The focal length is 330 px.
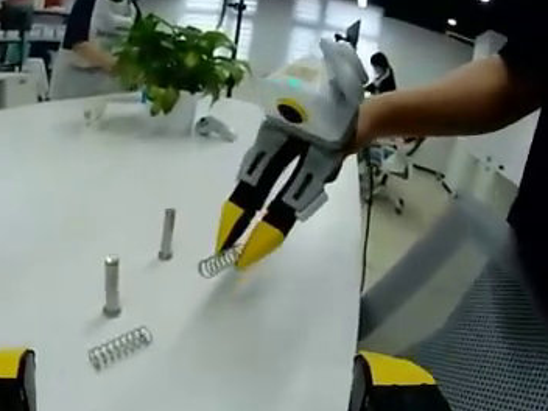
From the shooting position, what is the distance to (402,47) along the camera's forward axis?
14.429 feet

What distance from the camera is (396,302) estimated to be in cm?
33.8

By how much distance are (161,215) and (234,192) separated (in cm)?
19.0

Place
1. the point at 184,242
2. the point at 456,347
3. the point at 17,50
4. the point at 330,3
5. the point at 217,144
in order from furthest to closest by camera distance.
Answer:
the point at 330,3 > the point at 17,50 > the point at 217,144 > the point at 184,242 > the point at 456,347

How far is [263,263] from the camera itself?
38.5 cm

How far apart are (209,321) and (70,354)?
0.408ft

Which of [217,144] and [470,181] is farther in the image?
[470,181]

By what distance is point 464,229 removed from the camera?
29.2cm

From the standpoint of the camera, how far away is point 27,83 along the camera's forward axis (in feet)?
7.57

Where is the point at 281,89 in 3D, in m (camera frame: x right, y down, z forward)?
(0.008, -0.086, 0.236)

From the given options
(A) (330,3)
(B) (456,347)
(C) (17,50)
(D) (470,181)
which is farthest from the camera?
(A) (330,3)

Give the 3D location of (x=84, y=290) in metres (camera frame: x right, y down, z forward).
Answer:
(-0.173, 0.081, 0.263)

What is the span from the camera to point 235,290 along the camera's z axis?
32.8 cm

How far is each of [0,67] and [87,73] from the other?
254.5 centimetres

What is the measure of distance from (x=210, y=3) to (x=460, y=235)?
5.44 m

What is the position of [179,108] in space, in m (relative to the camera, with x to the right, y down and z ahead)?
(-0.243, -0.260, 0.822)

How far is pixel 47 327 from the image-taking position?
209mm

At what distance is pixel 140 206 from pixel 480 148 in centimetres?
442.5

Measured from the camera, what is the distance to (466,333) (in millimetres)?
228

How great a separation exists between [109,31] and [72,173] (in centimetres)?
101.0

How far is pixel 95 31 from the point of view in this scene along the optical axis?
3.611 feet

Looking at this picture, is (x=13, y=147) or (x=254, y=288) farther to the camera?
(x=13, y=147)

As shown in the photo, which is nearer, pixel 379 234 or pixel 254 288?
pixel 254 288
